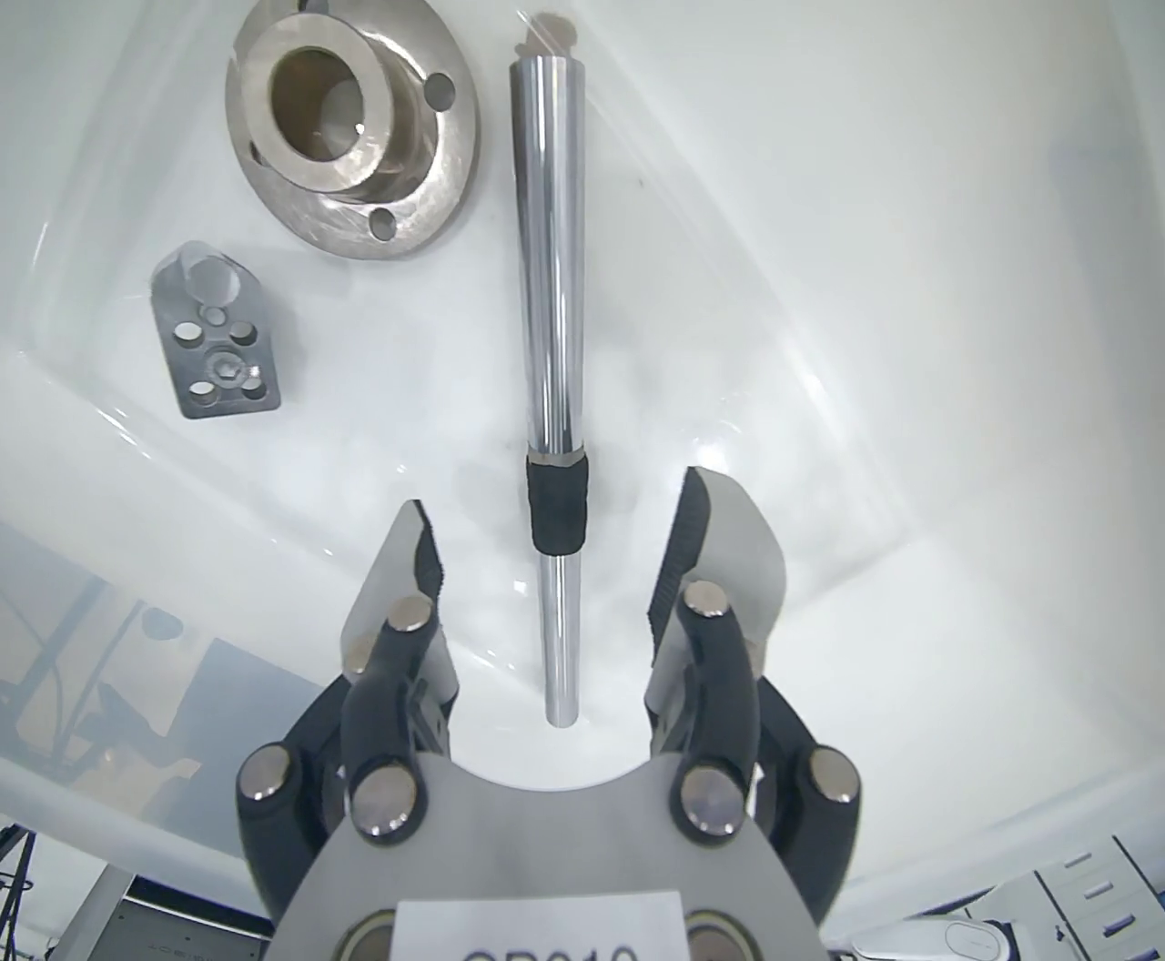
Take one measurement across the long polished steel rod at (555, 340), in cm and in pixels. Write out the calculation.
Actual size: about 25.3 cm
Opposite edges: (545, 14), (567, 726)
Apparent size = sqrt((567 - 545)^2 + (726 - 14)^2) = 712 px
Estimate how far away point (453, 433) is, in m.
0.14
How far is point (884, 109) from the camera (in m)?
0.10
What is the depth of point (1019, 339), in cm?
13.0
